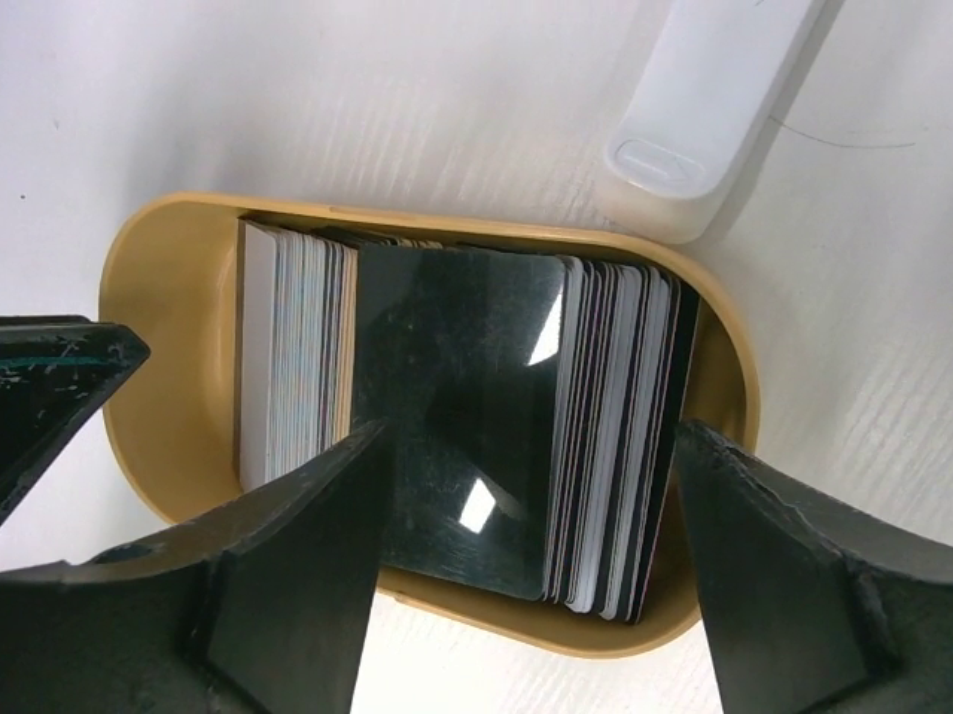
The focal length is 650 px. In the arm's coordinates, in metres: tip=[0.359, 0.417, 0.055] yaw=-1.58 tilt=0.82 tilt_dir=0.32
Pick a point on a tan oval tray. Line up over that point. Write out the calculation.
Tan oval tray: pixel (169, 281)
Going straight down, the gripper lands at: (540, 427)
Offset right in the image ≈ -0.129 m
Offset up in the image ≈ 0.034 m
Image right, in the arm's axes = (cos(yaw), sin(yaw)) = (cos(-1.58), sin(-1.58)) = (-0.009, -1.000)
Image up, in the arm's axes = (-sin(yaw), cos(yaw)) = (1.000, -0.009)
Move = offset right × image right + offset up × image up = -0.129 × (-0.009, -1.000) + 0.034 × (1.000, -0.009) = (0.035, 0.129) m
New position = tip + move = (0.359, 0.417) + (0.035, 0.129) = (0.394, 0.546) m
Distance to move = √(0.035² + 0.129²) = 0.134 m
Lined up to begin with (within 0.02 m)? 0.134 ≥ 0.02, so no
